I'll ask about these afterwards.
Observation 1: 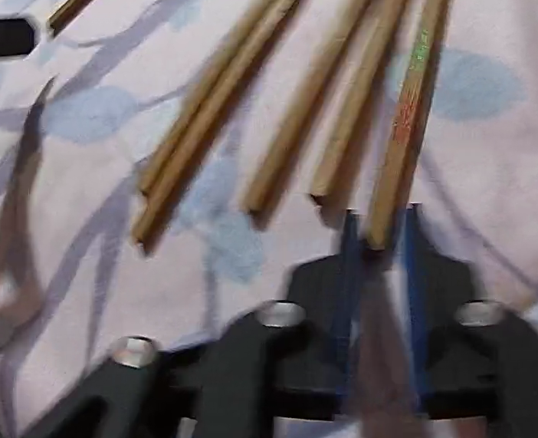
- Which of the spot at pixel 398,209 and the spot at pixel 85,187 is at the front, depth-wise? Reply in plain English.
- That's the spot at pixel 398,209.
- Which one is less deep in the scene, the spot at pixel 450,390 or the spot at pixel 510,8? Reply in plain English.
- Going with the spot at pixel 450,390.
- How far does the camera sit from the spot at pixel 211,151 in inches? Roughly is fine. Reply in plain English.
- The spot at pixel 211,151 sits about 6 inches away.
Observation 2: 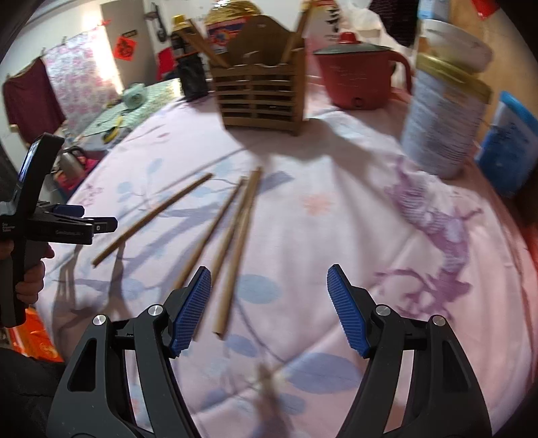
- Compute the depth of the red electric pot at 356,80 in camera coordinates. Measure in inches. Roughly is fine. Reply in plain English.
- It's about 12 inches away.
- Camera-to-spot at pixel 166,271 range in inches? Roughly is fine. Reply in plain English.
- Approximately 7 inches.
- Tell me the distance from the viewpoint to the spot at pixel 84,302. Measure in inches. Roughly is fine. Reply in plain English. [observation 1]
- The spot at pixel 84,302 sits about 6 inches away.
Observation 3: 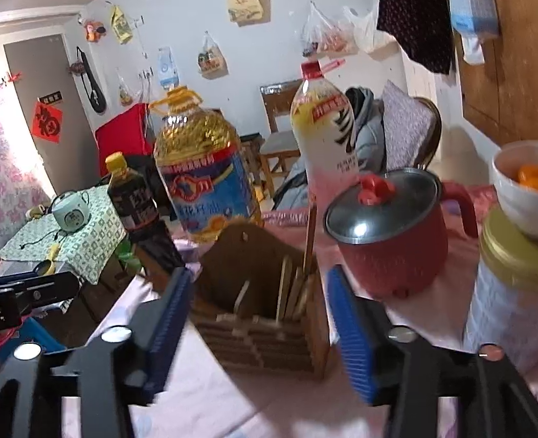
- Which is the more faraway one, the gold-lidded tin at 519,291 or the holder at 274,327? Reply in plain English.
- I'd go with the holder.
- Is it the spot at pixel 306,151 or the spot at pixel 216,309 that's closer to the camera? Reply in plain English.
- The spot at pixel 216,309 is nearer.
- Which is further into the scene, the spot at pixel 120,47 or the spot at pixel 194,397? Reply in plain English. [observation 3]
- It's the spot at pixel 120,47.
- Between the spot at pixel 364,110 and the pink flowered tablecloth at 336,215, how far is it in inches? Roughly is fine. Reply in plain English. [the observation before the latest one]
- About 11 inches apart.
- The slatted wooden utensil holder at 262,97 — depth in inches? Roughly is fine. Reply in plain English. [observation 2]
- It's roughly 11 inches from the lens.
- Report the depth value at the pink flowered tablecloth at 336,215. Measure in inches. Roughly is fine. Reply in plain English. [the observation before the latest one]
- Approximately 8 inches.
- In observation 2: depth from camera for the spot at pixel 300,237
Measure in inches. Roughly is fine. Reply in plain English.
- 8 inches.
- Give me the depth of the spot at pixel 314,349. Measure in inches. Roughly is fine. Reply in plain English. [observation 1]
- Its depth is about 3 inches.
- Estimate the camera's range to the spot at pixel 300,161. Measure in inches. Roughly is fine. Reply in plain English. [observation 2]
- About 11 inches from the camera.
